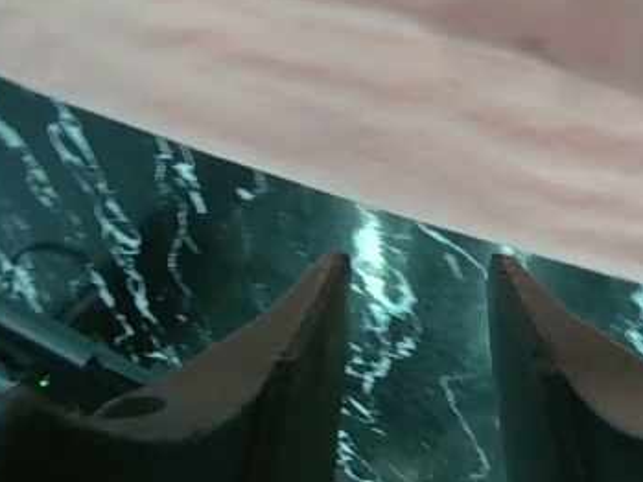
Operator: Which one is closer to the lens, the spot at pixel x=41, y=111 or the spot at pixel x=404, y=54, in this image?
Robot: The spot at pixel x=404, y=54, I think.
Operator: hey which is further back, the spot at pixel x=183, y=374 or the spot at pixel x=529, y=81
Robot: Looks like the spot at pixel x=529, y=81.
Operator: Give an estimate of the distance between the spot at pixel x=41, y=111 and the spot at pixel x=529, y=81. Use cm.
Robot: approx 24.2 cm
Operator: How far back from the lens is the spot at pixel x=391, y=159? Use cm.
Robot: Somewhere near 22.6 cm.
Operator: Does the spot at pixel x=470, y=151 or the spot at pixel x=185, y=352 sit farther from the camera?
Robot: The more distant is the spot at pixel x=185, y=352.
